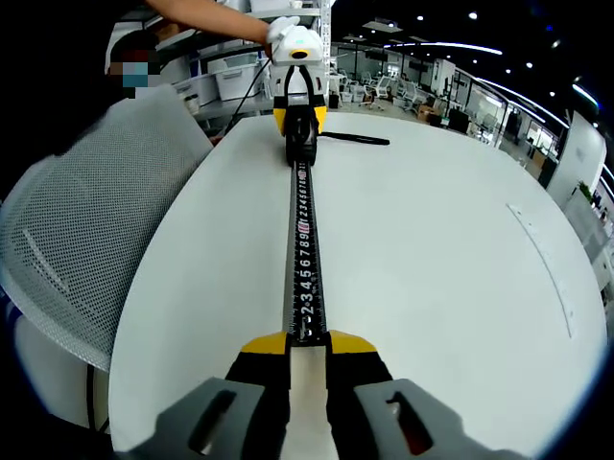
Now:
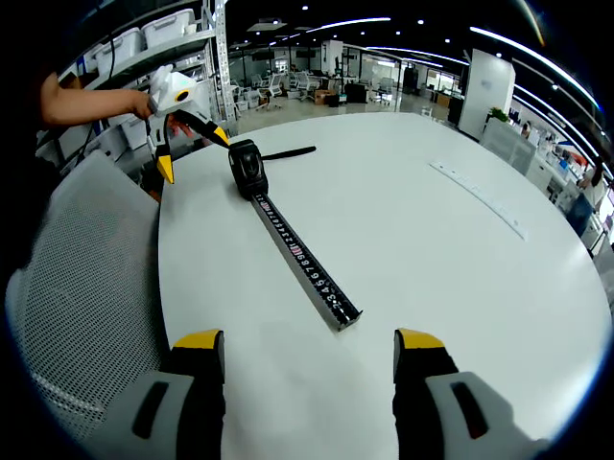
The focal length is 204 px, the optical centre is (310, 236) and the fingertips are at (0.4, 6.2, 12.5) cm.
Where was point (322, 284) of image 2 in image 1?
[307, 276]
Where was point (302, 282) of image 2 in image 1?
[288, 264]
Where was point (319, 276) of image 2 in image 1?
[310, 266]
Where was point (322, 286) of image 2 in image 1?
[306, 278]
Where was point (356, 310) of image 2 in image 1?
[325, 328]
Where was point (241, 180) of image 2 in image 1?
[289, 143]
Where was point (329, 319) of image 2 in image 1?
[286, 322]
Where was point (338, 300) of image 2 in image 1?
[312, 305]
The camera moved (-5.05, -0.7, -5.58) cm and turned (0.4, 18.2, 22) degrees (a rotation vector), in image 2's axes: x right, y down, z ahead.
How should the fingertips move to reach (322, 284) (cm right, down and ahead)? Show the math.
In image 1: (307, 276)
Lens distortion: small
With the camera's turn undone = (307, 276) rotated by (-0.4, -18.2, -22) degrees = (258, 290)
Shift in x = 258 - 322 = -64 px
Pixels from centre = 258 - 310 = -52 px
Depth = (focal length * move right - pixels from centre * move ahead) / shift = (204 * (-5.05) - (-52) * (-5.58)) / (-64) = (-1030.2 - 290.16) / (-64) = -1320.36 / (-64) = 20.6 cm
Right of the camera: about 1.3 cm
Down from the camera: about 5.0 cm
Offset = (right, down, depth) - fingertips = (1.3, 5.0, 20.6) - (0.4, 6.2, 12.5) = (0.9, -1.2, 8.1) cm
Between the fingers? no
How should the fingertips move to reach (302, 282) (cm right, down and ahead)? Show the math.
In image 1: (288, 264)
Lens distortion: small
With the camera's turn undone = (288, 264) rotated by (-0.4, -18.2, -22) degrees = (233, 287)
Shift in x = 233 - 302 = -69 px
Pixels from centre = 233 - 310 = -77 px
Depth = (focal length * move right - pixels from centre * move ahead) / shift = (204 * (-5.05) - (-77) * (-5.58)) / (-69) = (-1030.2 - 429.66) / (-69) = -1459.86 / (-69) = 21.2 cm
Right of the camera = (x - centre x) * depth / focal length = (302 - 310) * 21.2 / 204 = -0.8 cm
Down from the camera = (y - centre y) * depth / focal length = (282 - 236) * 21.2 / 204 = 4.8 cm
Offset = (right, down, depth) - fingertips = (-0.8, 4.8, 21.2) - (0.4, 6.2, 12.5) = (-1.2, -1.4, 8.7) cm
Between the fingers? no
